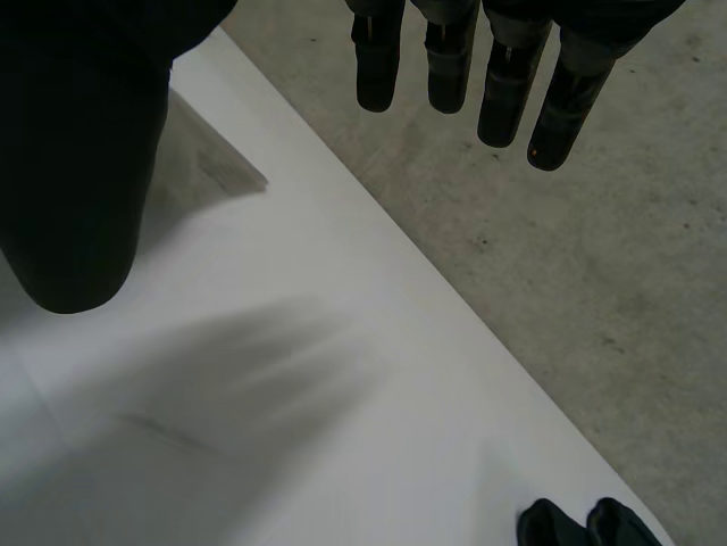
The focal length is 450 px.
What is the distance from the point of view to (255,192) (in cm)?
40.7

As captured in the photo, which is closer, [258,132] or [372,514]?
[372,514]

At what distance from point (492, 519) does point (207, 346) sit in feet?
0.76

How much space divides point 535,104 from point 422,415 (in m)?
0.44

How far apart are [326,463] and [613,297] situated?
1.539 feet

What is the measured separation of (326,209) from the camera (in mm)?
504

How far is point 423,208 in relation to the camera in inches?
25.96

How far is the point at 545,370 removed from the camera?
60.3 cm

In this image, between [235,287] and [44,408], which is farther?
[235,287]

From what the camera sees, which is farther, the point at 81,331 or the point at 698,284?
the point at 698,284

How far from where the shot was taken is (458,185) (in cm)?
63.3

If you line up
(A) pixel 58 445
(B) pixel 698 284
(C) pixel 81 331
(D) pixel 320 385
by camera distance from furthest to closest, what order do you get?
(B) pixel 698 284 > (D) pixel 320 385 > (C) pixel 81 331 > (A) pixel 58 445

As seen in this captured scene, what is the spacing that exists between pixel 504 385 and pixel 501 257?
18.2 cm

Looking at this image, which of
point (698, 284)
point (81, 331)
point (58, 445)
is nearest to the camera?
point (58, 445)

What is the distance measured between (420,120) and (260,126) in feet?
0.78

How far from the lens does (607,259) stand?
22.00 inches

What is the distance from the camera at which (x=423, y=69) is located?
638 millimetres

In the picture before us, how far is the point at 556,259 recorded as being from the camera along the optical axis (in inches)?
23.06

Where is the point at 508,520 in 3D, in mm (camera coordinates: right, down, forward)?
(108, 182, 322)

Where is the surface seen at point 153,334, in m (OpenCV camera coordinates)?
(-0.103, 0.033, 0.223)

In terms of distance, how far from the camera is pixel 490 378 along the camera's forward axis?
495mm

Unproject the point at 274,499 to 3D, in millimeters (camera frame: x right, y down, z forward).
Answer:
(-39, 106, 205)

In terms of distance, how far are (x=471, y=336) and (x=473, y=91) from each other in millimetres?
331
